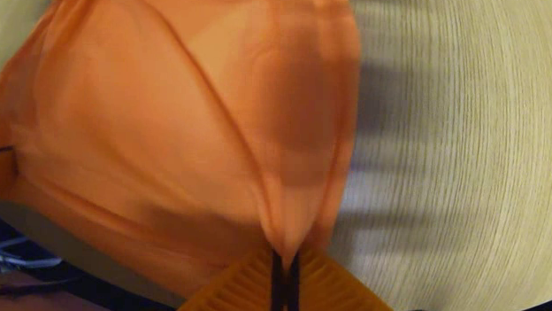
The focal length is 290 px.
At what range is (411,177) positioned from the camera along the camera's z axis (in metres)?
0.142

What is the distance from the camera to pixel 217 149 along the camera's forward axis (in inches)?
5.46

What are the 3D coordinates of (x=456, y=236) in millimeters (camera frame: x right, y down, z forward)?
(104, 57, 137)

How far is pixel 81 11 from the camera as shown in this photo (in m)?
0.153

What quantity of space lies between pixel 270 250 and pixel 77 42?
20.6 centimetres

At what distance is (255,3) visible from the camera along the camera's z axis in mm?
138

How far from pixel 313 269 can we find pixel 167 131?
10.7 cm

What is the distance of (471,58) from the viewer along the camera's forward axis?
135 millimetres

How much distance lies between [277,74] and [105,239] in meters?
0.157

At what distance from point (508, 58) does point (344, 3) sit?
0.119 metres

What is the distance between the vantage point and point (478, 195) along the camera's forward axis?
13.5 centimetres

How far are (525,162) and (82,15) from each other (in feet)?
1.097

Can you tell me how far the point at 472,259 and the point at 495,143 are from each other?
0.268 feet

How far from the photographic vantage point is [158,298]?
6.57 inches

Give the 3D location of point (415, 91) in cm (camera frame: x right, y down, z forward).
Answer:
(7.8, -3.9, 14.1)

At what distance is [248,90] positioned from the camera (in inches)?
5.46

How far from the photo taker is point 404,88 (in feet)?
0.466

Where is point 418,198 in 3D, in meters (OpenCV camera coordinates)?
(0.078, 0.028, 0.141)
